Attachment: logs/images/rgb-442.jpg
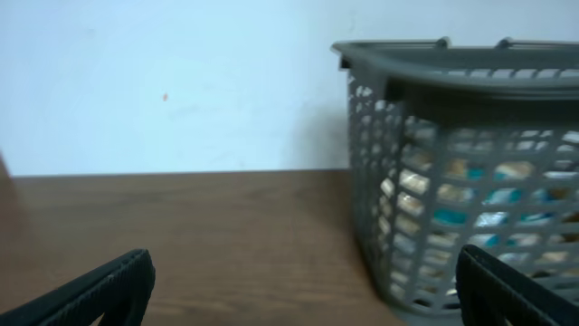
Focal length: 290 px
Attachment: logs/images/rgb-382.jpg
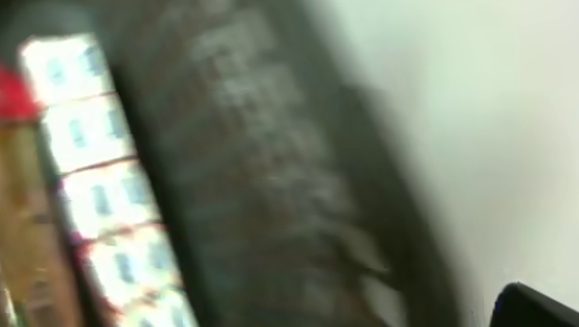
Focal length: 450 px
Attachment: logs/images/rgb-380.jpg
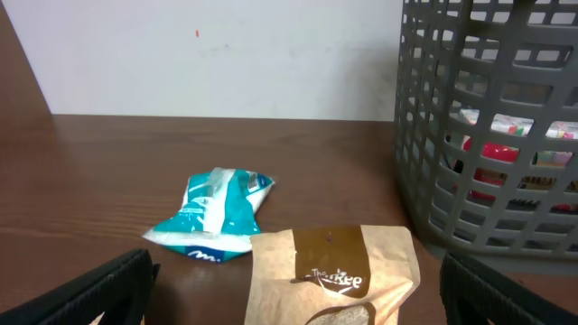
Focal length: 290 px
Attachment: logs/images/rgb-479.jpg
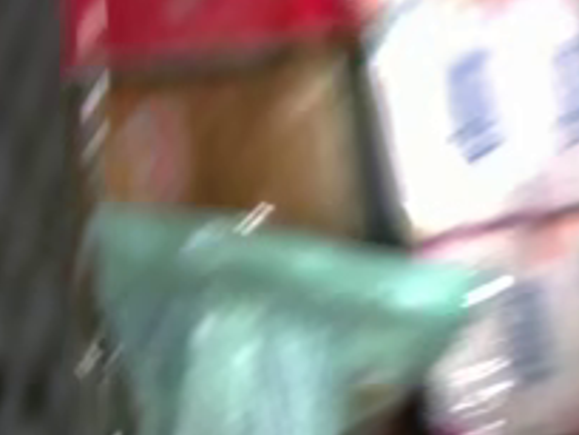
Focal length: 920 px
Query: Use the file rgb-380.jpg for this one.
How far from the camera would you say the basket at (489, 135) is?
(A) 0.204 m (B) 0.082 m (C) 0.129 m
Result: A
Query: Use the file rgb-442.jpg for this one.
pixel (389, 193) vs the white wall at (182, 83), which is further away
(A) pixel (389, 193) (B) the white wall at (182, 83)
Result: B
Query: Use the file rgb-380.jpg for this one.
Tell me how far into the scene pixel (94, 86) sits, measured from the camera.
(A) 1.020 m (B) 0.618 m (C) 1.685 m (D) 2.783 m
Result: B
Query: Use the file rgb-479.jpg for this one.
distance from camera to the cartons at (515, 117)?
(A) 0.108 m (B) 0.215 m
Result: B
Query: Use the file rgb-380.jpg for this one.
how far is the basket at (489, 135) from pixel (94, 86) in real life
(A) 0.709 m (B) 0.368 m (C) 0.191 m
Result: A
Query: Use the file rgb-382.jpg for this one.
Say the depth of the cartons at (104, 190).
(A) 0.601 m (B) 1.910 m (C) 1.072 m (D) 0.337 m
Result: D
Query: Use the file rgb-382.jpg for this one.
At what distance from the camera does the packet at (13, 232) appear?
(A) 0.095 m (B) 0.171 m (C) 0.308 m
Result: C
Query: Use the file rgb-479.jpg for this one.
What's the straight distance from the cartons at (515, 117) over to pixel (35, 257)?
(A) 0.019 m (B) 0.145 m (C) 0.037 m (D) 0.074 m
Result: B
